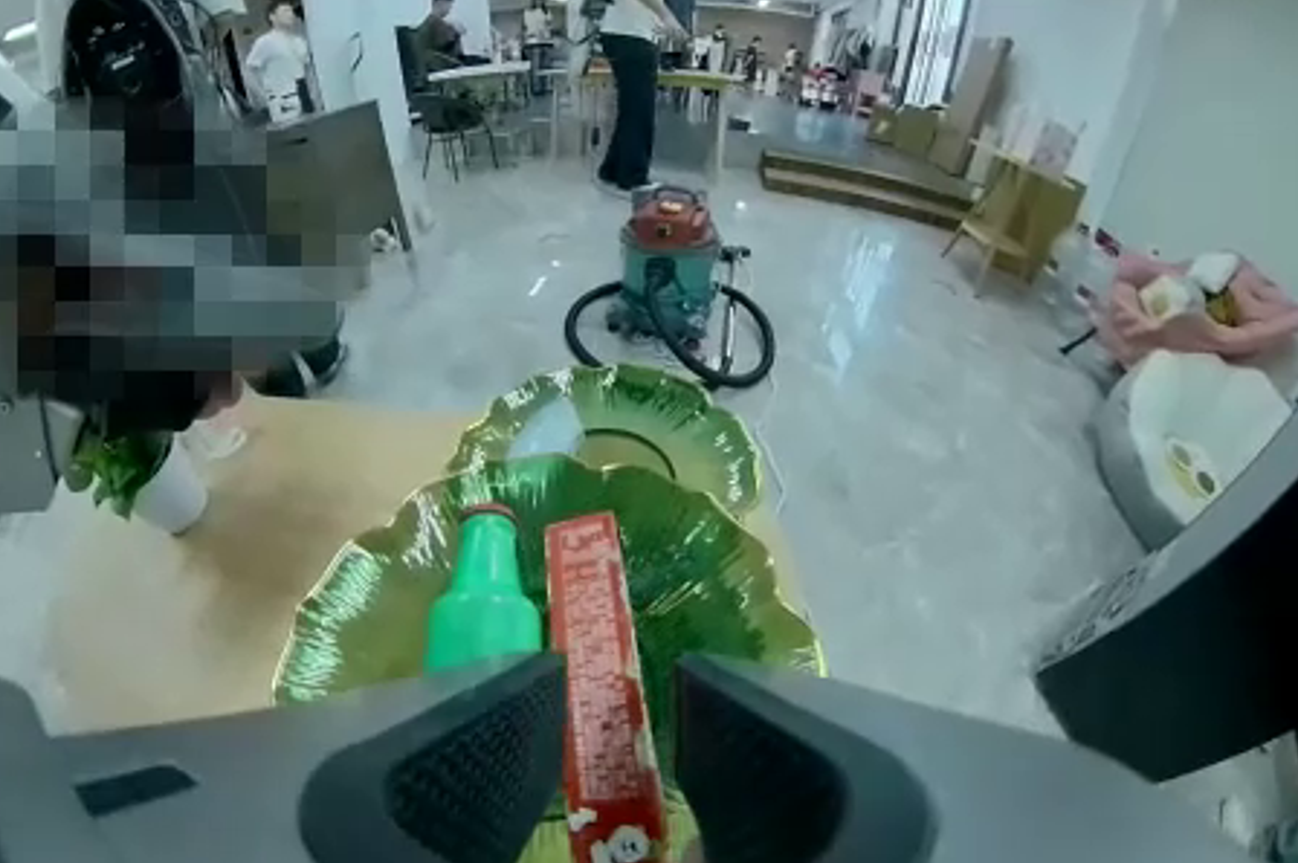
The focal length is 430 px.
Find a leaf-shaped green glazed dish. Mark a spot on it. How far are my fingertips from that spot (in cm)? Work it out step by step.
Where the fingertips would meet: at (597, 645), depth: about 10.7 cm
Leaf-shaped green glazed dish: at (630, 412), depth: about 32.5 cm
Forward = object depth - fingertip depth = 32.5 - 10.7 = 21.8 cm
Right of the fingertips: about 1.1 cm
Down from the fingertips: about -7.4 cm
Total distance = sqrt(forward^2 + right^2 + down^2) = sqrt(21.8^2 + 1.1^2 + (-7.4)^2) = 23.0 cm
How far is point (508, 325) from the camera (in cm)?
152.9
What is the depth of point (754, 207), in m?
2.488
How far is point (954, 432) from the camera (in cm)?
119.3
